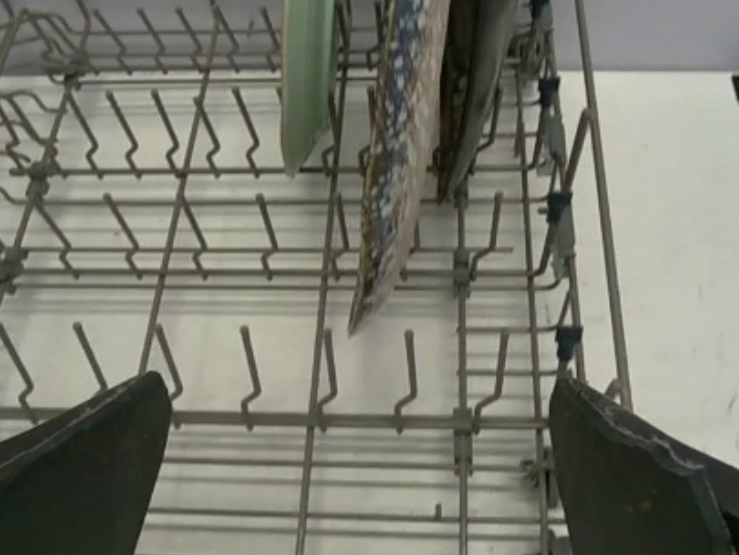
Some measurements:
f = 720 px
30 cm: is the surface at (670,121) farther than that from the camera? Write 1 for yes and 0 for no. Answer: 1
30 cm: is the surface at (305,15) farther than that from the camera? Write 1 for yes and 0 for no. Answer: 1
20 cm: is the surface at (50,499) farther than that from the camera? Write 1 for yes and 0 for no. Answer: 0
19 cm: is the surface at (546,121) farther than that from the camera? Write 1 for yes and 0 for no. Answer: 1
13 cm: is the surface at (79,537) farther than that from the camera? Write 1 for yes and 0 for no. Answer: 0
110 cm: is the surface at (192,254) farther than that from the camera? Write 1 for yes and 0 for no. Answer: 0
